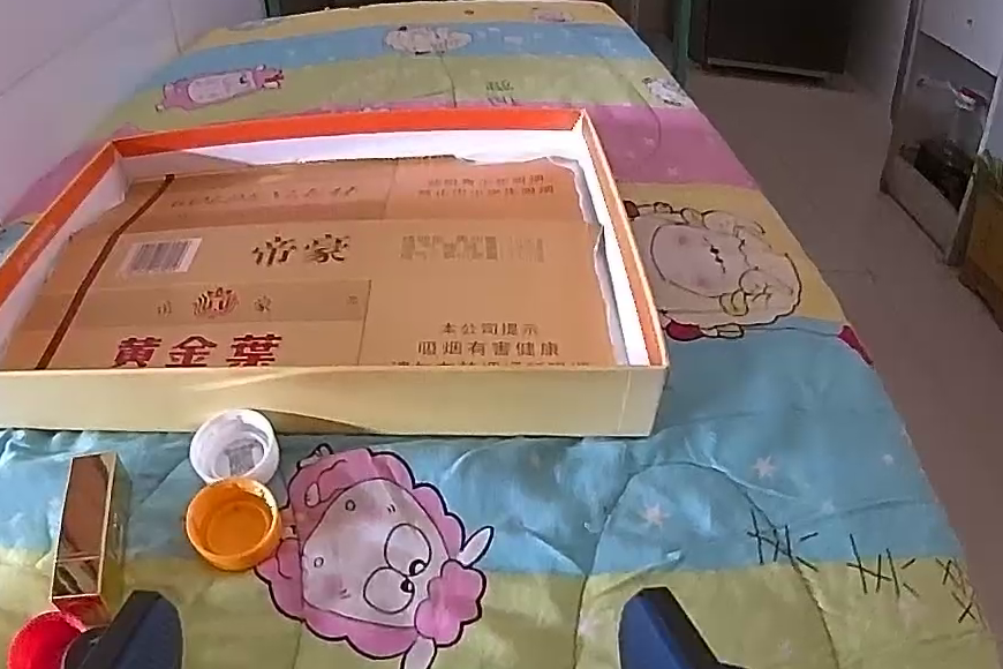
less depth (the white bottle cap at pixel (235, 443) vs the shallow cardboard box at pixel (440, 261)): the white bottle cap
